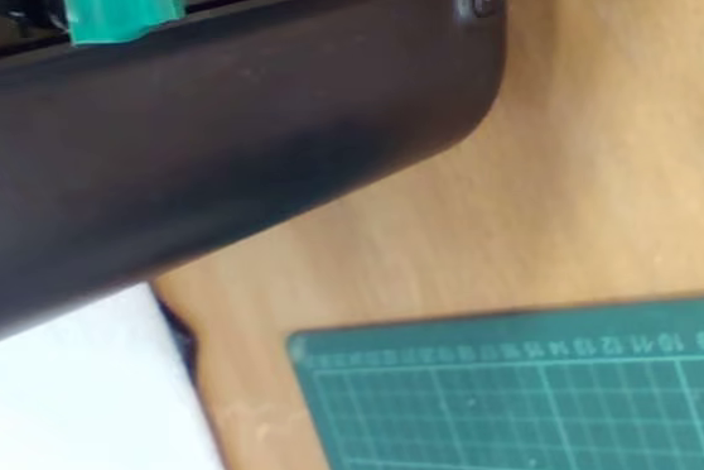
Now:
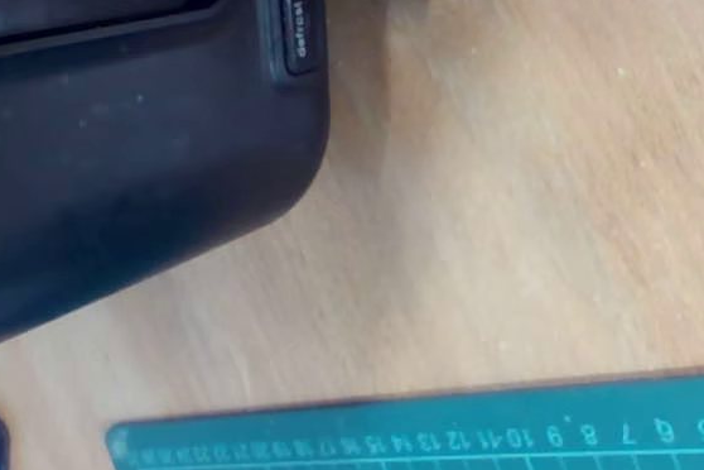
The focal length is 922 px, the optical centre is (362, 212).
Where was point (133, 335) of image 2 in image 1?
[312, 255]
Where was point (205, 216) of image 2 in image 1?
[402, 139]
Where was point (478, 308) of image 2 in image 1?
[636, 227]
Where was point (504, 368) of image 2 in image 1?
[658, 280]
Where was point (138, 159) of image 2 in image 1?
[356, 89]
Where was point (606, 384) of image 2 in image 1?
out of view
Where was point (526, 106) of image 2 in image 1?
[688, 41]
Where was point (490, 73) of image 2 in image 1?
[654, 12]
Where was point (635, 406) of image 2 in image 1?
out of view
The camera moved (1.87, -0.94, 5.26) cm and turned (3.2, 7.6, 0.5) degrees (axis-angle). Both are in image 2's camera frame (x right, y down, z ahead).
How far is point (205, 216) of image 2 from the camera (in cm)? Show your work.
In image 1: (402, 139)
Lens distortion: small
Without the rotation = (402, 139) rotated by (-3.2, -7.6, -0.5) degrees = (279, 191)
Disparity in x = 279 - 205 = 74 px
Pixels from centre = 279 - 362 = -83 px
Depth = (focal length · move right - pixels from centre · move ahead) / disparity = (922 · 1.87 - (-83) · 5.26) / 74 = (1724.14 - (-436.58)) / 74 = 2160.72 / 74 = 29.2 cm
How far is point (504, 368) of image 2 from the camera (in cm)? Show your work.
In image 1: (658, 280)
Lens distortion: small
Without the rotation = (658, 280) rotated by (-3.2, -7.6, -0.5) degrees = (530, 327)
Disparity in y = 327 - 368 = -41 px
Pixels from centre = 327 - 212 = 115 px
Depth = (focal length · move down - pixels from centre · move ahead) / disparity = (922 · (-0.94) - 115 · 5.26) / (-41) = (-866.68 - 604.9) / (-41) = -1471.58 / (-41) = 35.9 cm
